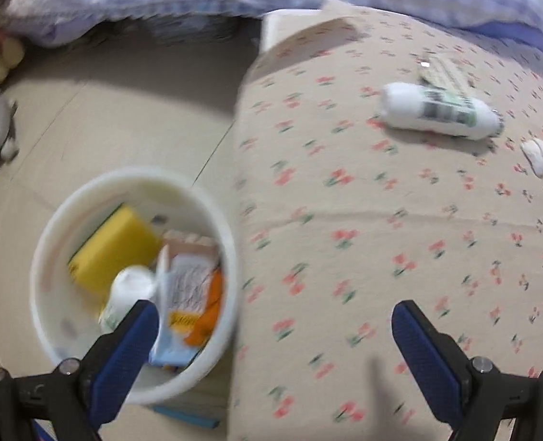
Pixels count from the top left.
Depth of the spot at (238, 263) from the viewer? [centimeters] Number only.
19.6
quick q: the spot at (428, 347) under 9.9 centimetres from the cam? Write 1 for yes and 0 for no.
1
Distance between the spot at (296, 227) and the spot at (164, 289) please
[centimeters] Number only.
11.9
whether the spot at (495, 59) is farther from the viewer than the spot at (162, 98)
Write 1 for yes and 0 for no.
0
